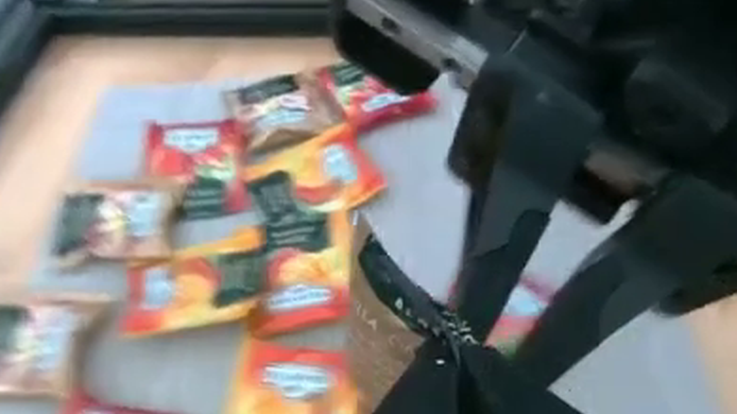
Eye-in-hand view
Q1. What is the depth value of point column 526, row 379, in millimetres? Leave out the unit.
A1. 86

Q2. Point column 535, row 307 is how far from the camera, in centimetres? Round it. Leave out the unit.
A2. 31

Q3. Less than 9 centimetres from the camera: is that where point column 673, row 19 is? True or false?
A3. False

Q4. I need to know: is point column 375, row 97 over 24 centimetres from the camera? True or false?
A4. True

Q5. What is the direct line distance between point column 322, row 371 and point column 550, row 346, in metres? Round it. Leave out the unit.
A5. 0.18

